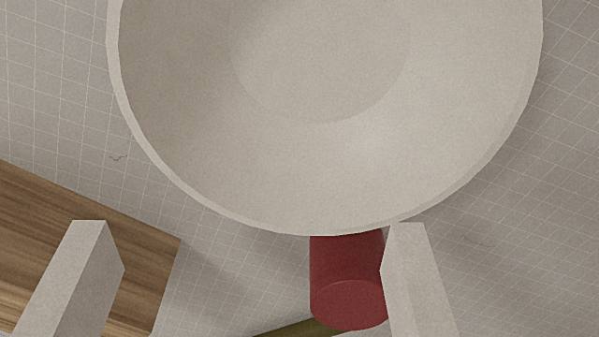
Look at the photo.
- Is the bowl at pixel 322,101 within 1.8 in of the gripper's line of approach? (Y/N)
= Y
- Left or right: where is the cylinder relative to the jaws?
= right
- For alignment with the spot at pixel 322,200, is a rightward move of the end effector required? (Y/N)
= Y
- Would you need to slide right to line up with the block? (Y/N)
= N
